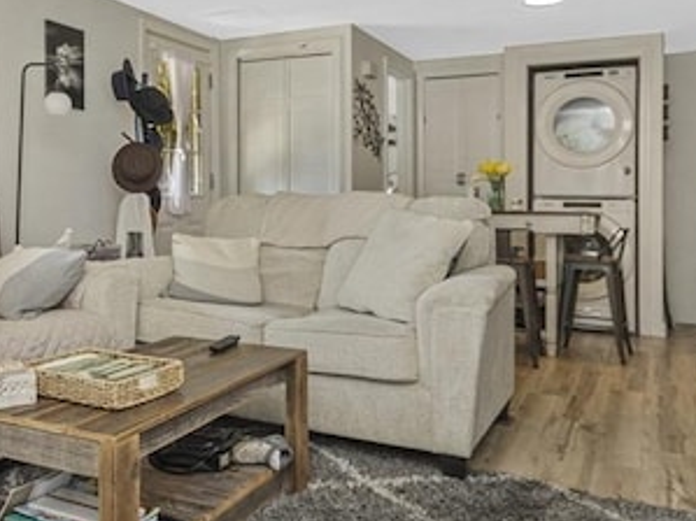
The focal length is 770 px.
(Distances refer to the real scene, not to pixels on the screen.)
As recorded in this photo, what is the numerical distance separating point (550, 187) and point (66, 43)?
3917mm

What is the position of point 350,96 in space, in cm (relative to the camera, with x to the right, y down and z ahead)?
(1, -114, 531)

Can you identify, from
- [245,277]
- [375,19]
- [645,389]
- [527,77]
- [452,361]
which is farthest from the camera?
[527,77]

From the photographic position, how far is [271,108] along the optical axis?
5.59 m

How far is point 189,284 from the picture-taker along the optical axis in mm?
3460

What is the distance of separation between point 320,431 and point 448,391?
0.53 metres

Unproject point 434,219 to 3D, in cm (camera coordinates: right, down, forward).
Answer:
(34, -18, 327)

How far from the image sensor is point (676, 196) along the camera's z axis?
6463 mm

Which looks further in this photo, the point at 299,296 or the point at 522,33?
the point at 522,33

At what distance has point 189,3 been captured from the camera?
15.0ft

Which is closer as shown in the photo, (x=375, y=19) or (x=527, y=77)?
(x=375, y=19)

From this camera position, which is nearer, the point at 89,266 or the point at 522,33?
the point at 89,266

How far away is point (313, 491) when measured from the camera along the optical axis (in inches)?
101

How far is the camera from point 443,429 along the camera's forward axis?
280 centimetres

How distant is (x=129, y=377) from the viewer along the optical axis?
1.84 meters

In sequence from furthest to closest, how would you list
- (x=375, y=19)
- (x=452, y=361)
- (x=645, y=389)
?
(x=375, y=19), (x=645, y=389), (x=452, y=361)

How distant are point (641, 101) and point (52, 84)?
13.8 ft

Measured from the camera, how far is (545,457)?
3.08 meters

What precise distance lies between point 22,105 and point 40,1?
1.98ft

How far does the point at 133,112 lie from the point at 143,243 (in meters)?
0.87

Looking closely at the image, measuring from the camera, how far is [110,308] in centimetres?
291

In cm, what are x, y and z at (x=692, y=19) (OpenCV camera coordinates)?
(224, -162, 544)

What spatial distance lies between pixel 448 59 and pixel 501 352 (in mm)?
4149
